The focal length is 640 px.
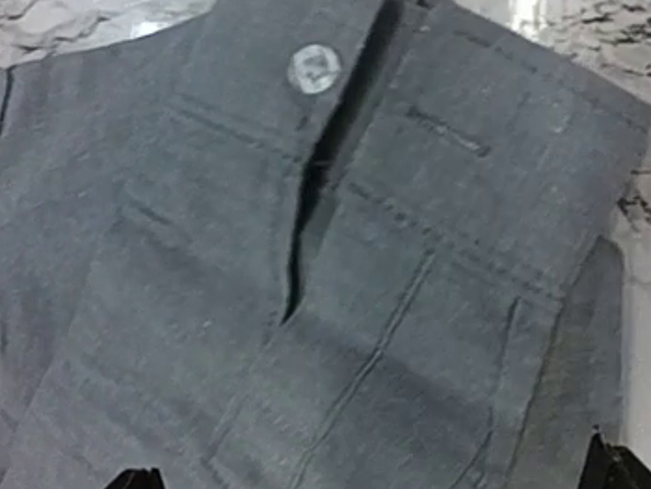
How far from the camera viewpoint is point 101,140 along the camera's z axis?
0.644ft

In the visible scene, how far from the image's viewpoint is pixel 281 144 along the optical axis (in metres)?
0.152

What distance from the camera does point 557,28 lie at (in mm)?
153

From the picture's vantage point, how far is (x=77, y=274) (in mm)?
203

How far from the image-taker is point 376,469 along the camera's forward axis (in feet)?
0.523

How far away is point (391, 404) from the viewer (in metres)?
0.158

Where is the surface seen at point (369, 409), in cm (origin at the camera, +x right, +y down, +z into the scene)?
(1.1, 4.2, 16.0)

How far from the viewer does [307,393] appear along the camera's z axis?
16.6cm

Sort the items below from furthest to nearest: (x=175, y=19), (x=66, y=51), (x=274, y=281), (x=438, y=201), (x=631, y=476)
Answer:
1. (x=66, y=51)
2. (x=175, y=19)
3. (x=274, y=281)
4. (x=438, y=201)
5. (x=631, y=476)

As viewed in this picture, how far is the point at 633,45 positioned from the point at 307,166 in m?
0.089

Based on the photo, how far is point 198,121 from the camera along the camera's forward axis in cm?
16.2

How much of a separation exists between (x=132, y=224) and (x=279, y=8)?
7.4 centimetres

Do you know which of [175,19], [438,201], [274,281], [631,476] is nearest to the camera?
[631,476]

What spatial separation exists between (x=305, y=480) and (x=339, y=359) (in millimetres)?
36

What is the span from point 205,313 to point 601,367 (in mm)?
106

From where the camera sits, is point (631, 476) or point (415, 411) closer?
point (631, 476)

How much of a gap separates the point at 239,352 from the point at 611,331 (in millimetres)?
98

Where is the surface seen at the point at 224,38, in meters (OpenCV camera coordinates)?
(-0.026, -0.052, 0.155)

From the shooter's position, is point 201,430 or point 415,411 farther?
point 201,430

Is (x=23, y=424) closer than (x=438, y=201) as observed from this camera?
No

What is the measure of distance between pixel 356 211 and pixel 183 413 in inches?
3.27

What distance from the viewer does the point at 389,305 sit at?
15.2 cm

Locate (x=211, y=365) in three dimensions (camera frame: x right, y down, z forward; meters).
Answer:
(-0.032, 0.034, 0.176)
